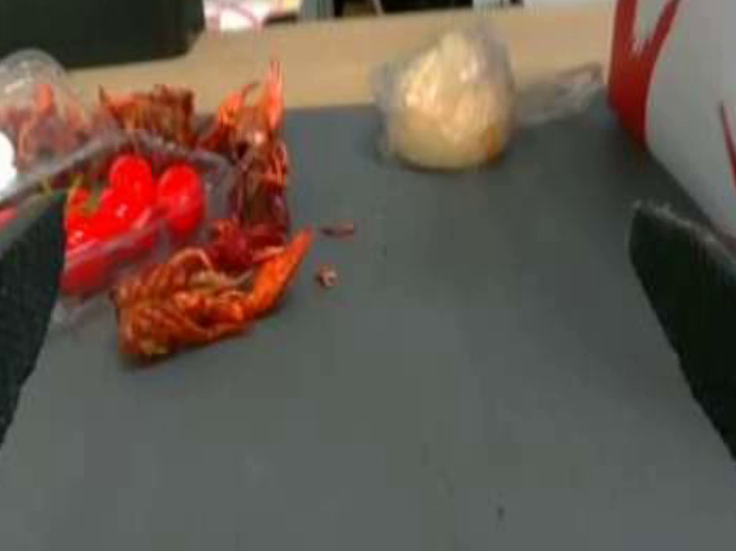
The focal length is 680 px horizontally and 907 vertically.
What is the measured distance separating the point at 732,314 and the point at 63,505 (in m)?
0.208

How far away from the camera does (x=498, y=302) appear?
0.307m

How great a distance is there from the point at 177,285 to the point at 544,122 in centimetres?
28.0

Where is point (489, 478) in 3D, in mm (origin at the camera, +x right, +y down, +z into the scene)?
(38, 49, 230)

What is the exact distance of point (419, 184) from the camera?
0.401m

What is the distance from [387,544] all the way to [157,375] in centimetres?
11.8

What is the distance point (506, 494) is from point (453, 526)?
0.020 metres

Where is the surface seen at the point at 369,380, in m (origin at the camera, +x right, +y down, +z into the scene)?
(-0.001, 0.030, 0.270)

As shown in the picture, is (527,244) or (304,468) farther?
(527,244)

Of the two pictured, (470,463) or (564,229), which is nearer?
(470,463)

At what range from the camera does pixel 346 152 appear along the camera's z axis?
1.460 feet

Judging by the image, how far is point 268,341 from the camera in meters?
0.293

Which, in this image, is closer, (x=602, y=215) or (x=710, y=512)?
(x=710, y=512)

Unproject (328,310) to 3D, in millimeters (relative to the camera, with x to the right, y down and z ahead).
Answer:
(-19, 11, 308)

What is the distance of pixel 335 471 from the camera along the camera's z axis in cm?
23.6

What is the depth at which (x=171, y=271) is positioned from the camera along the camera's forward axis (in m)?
0.284

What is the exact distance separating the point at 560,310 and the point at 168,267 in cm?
16.7

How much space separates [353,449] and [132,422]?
0.087 m

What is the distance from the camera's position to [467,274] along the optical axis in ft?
1.064

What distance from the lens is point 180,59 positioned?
0.664 m

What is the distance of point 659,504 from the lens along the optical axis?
0.221 m
